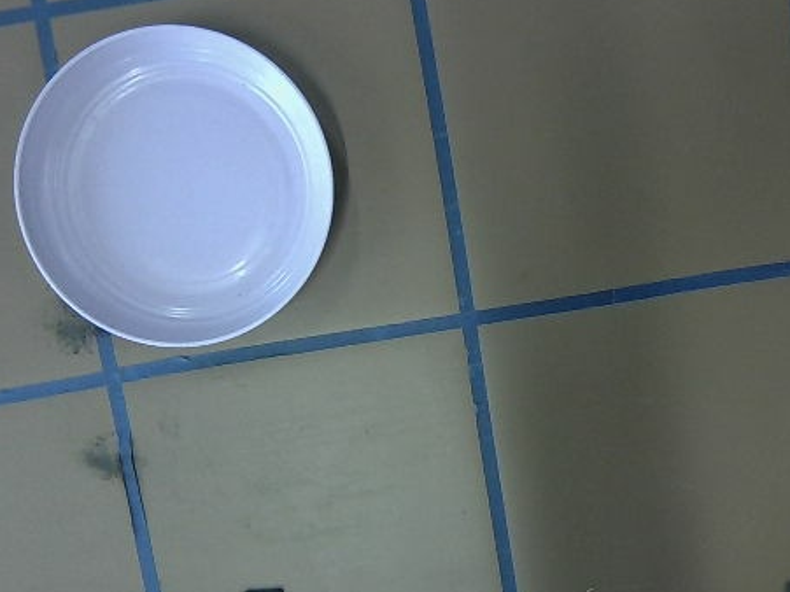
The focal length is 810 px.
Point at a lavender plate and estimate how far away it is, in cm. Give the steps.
Position in the image: (176, 183)
Edges: (173, 25), (173, 347)
Size in the image = 347 - 25 = 322 px
Real size ~ 19.8 cm
Depth = focal length * real size / size in the image = 810 * 19.8 / 322 = 49.8 cm
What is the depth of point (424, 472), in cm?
54.3
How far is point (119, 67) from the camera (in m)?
0.504
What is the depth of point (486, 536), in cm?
54.7
